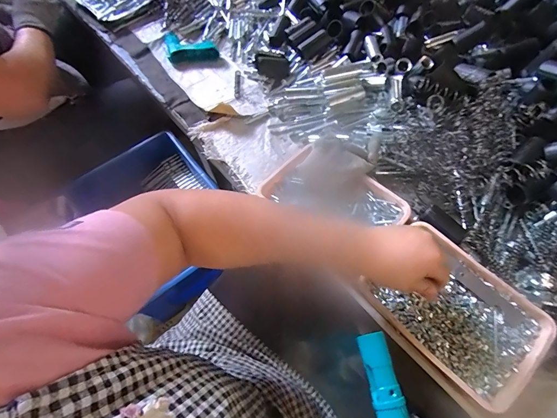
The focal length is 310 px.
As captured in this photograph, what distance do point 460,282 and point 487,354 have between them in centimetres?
8.6

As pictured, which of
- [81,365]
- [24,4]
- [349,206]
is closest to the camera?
[81,365]

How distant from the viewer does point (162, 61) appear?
0.713 meters

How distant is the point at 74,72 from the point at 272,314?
2.995 ft

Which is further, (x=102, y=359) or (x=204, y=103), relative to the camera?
(x=204, y=103)

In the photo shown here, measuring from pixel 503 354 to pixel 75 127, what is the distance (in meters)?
1.091

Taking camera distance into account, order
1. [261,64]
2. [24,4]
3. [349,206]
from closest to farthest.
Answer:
[349,206]
[261,64]
[24,4]

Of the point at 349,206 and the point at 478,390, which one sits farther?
the point at 349,206

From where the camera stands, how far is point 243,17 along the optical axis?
75.5 centimetres

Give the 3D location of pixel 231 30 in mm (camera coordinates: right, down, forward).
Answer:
(-109, -421, 746)

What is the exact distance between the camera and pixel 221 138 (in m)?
0.595

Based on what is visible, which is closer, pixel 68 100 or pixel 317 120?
pixel 317 120

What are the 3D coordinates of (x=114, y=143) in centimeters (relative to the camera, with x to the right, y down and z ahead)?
(-51.2, -20.8, 101.8)

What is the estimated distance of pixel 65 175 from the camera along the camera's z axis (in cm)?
101.0

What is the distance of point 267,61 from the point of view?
63.2 cm

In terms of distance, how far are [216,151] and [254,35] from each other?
0.342 meters

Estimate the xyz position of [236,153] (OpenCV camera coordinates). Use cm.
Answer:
(-7.4, -10.2, 57.6)

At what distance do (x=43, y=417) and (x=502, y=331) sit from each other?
433 millimetres

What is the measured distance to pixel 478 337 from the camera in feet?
1.195

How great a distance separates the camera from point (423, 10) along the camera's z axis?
2.262ft

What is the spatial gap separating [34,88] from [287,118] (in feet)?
1.864

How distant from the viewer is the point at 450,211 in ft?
1.521

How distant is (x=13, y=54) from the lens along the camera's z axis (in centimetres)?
67.7
